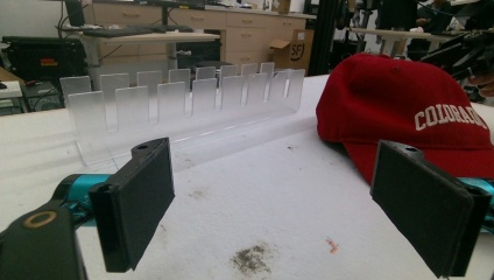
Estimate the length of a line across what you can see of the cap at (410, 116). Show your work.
Physical size ≈ 18.2 cm
Edges: (319, 121), (477, 113)
Apparent size = √((477 − 319)² + (121 − 113)²) = 158 px
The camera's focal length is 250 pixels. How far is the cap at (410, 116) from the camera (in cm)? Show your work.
Distance from the camera = focal length × physical size ÷ apparent size = 250 × 18.2 ÷ 158 = 28.8 cm
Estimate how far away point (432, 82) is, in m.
0.28
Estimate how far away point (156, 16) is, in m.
2.33
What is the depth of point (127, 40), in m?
1.28
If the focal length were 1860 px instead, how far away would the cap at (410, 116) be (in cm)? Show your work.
Distance from the camera = focal length × physical size ÷ apparent size = 1860 × 18.2 ÷ 158 = 214.3 cm
